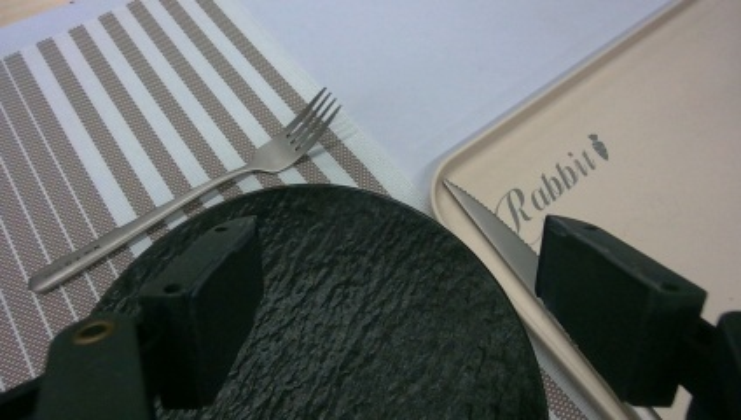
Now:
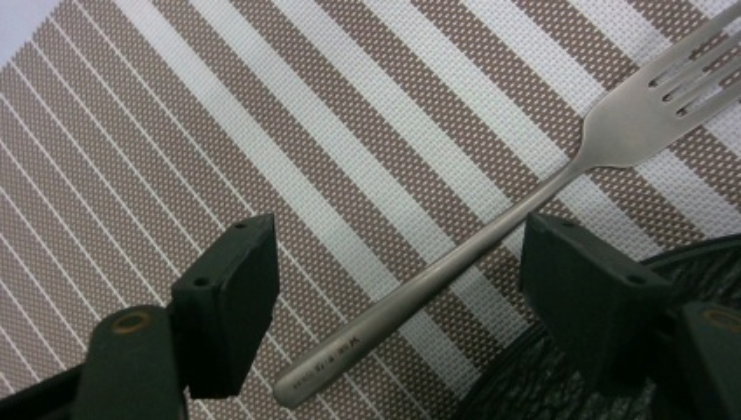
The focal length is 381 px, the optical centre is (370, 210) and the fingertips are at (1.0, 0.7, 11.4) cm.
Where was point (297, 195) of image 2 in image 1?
[87, 156]
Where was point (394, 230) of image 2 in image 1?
[141, 184]
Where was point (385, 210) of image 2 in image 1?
[138, 172]
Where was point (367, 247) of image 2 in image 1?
[122, 192]
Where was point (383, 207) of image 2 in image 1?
[138, 170]
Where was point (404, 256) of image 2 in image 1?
[143, 200]
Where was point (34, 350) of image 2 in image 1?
out of view
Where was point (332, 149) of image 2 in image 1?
[116, 135]
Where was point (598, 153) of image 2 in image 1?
[260, 164]
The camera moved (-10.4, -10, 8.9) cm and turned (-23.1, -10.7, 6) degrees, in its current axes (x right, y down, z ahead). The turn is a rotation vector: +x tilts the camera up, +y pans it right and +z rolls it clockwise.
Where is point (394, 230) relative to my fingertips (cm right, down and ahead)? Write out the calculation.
In image 1: (141, 184)
Lens distortion: small
With the camera's turn undone = (141, 184) rotated by (23.1, 10.7, -6) degrees = (203, 49)
Parallax in x = 203 - 394 = -191 px
Pixels from centre = 203 - 370 = -167 px
Depth = (focal length · move right - pixels from centre · move ahead) / parallax = (381 · (-10.4) - (-167) · 8.9) / (-191) = (-3962.4 - (-1486.3)) / (-191) = -2476.1 / (-191) = 13.0 cm
Right of the camera = (x - centre x) · depth / focal length = (394 - 370) · 13.0 / 381 = 0.8 cm
Down from the camera = (y - centre y) · depth / focal length = (230 - 210) · 13.0 / 381 = 0.7 cm
Offset = (right, down, depth) - fingertips = (0.8, 0.7, 13.0) - (1.0, 0.7, 11.4) = (-0.2, 0.0, 1.6) cm
Between the fingers? maybe
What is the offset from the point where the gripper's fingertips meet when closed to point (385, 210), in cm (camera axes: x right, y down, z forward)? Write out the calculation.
In image 1: (138, 172)
Lens distortion: small
With the camera's turn undone = (138, 172) rotated by (23.1, 10.7, -6) degrees = (197, 36)
Parallax in x = 197 - 385 = -188 px
Pixels from centre = 197 - 370 = -173 px
Depth = (focal length · move right - pixels from centre · move ahead) / parallax = (381 · (-10.4) - (-173) · 8.9) / (-188) = (-3962.4 - (-1539.7)) / (-188) = -2422.7 / (-188) = 12.9 cm
Right of the camera = (x - centre x) · depth / focal length = (385 - 370) · 12.9 / 381 = 0.5 cm
Down from the camera = (y - centre y) · depth / focal length = (210 - 210) · 12.9 / 381 = 0.0 cm
Offset = (right, down, depth) - fingertips = (0.5, 0.0, 12.9) - (1.0, 0.7, 11.4) = (-0.5, -0.7, 1.5) cm
Between the fingers? no
